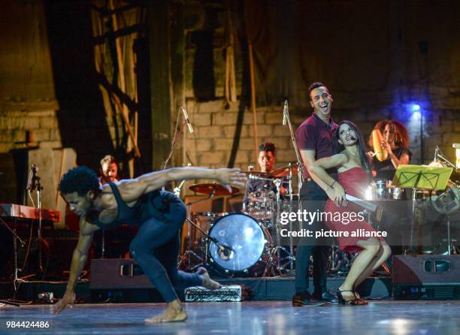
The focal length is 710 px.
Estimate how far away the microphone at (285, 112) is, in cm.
835.2
